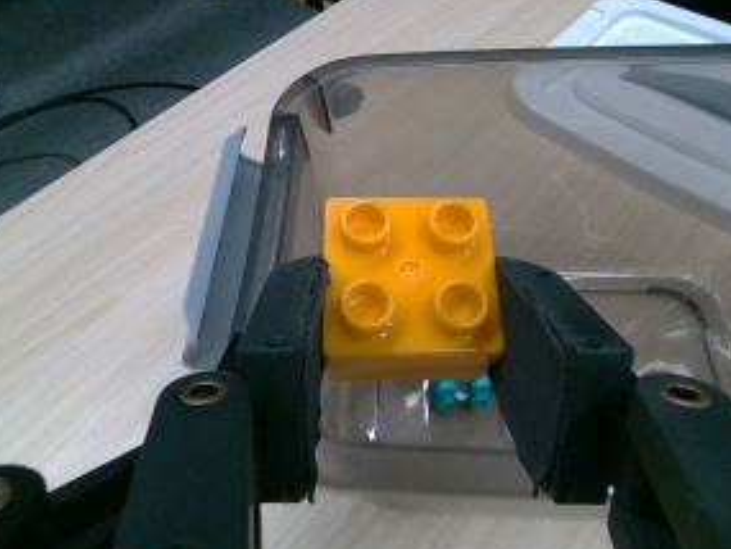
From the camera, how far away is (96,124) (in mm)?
1370

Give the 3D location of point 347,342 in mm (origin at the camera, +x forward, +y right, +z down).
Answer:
(96, -3, 12)

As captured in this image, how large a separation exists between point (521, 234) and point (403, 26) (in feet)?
0.788

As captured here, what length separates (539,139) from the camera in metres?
0.244

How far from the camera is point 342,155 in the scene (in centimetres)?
23.9

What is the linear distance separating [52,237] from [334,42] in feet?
0.838

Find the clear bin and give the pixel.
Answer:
[616,214]

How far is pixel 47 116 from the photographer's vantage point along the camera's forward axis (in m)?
1.395

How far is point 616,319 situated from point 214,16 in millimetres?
1631

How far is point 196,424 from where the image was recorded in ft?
0.211

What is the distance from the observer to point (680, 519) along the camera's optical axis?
0.186 ft

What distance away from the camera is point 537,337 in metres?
0.082

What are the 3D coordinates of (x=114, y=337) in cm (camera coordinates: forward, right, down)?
(30.5, -13.8, 3.5)

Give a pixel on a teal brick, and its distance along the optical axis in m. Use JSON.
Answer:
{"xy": [460, 393], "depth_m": 0.269}

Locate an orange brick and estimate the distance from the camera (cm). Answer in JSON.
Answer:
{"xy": [409, 283], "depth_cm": 10.2}

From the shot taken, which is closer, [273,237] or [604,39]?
[273,237]

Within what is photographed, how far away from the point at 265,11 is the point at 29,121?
708 millimetres

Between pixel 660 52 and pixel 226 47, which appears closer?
pixel 660 52

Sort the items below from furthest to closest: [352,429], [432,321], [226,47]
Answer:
1. [226,47]
2. [352,429]
3. [432,321]

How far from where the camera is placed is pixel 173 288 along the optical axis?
32.1cm
